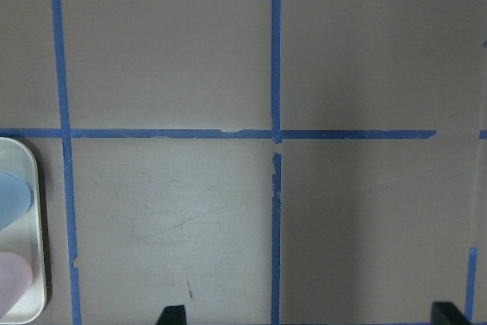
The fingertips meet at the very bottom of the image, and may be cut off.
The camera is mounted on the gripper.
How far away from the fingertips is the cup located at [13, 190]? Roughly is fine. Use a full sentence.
The gap from the gripper tips to the cup located at [13, 190] is around 40 cm.
